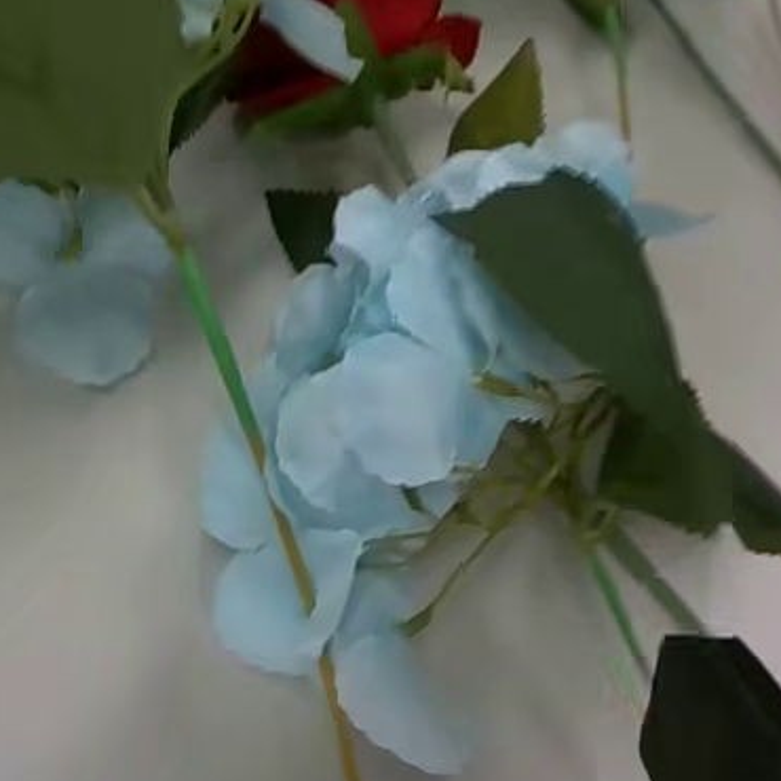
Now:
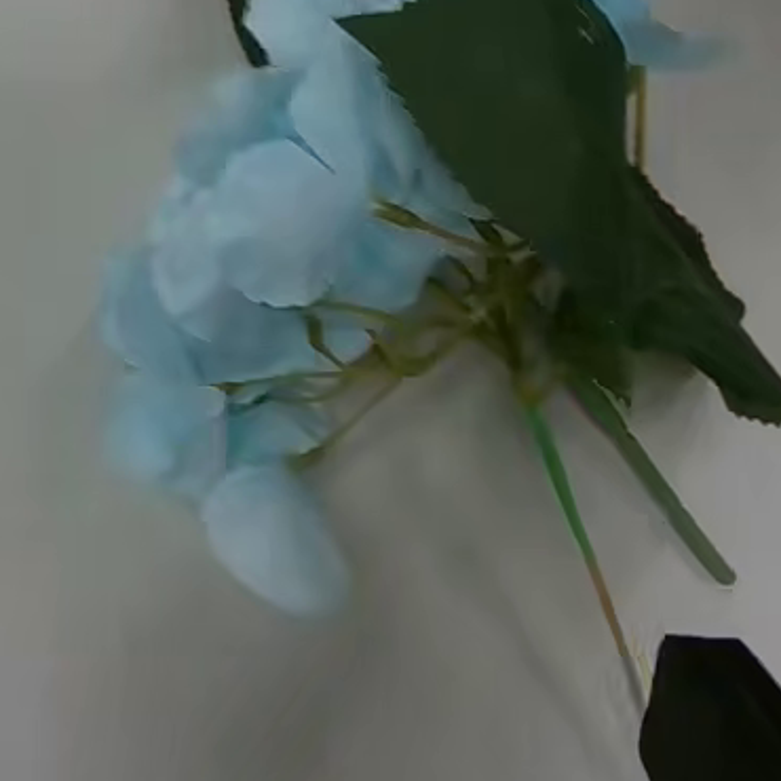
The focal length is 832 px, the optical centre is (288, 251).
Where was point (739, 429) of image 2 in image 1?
[758, 572]
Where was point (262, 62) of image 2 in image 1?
[299, 262]
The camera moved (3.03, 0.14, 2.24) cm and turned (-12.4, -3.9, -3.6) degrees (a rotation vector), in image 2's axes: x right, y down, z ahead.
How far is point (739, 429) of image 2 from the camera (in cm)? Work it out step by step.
Match in image 1: (758, 572)
Lens distortion: small
Corrected for the turn = (758, 572) rotated by (12.4, 3.9, 3.6) degrees = (788, 416)
Shift in x = 788 - 739 = 49 px
Pixels from centre = 788 - 288 = 500 px
Depth = (focal length * move right - pixels from centre * move ahead) / shift = (832 * 3.03 - 500 * 2.24) / 49 = (2520.96 - 1120) / 49 = 1400.96 / 49 = 28.6 cm
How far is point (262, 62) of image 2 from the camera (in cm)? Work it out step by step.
Match in image 1: (299, 262)
Lens distortion: small
Corrected for the turn = (299, 262) rotated by (12.4, 3.9, 3.6) degrees = (362, 82)
Shift in x = 362 - 262 = 100 px
Pixels from centre = 362 - 288 = 74 px
Depth = (focal length * move right - pixels from centre * move ahead) / shift = (832 * 3.03 - 74 * 2.24) / 100 = (2520.96 - 165.76) / 100 = 2355.2 / 100 = 23.6 cm
